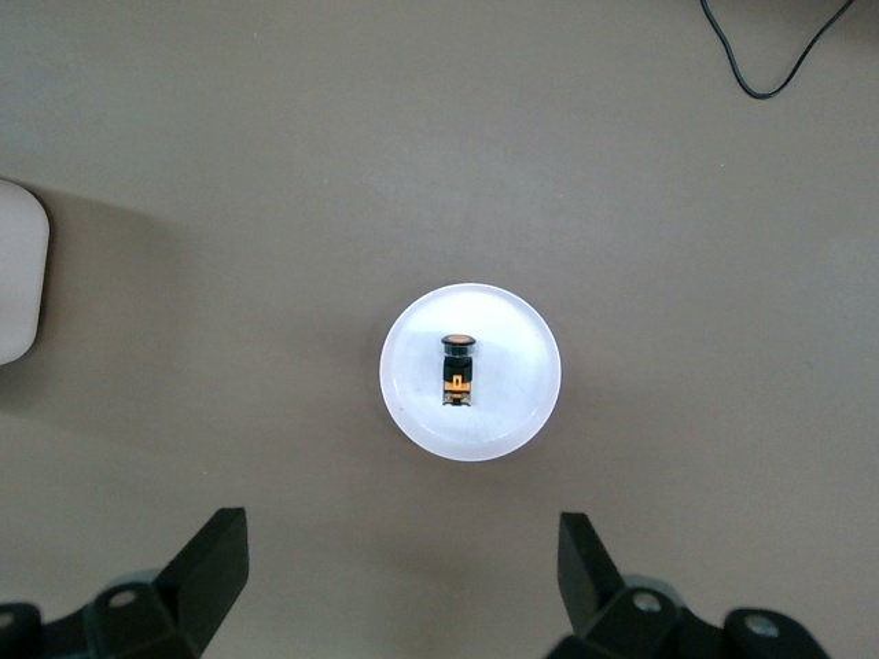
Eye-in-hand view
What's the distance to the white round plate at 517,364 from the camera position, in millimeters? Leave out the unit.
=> 553
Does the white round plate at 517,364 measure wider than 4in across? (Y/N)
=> Y
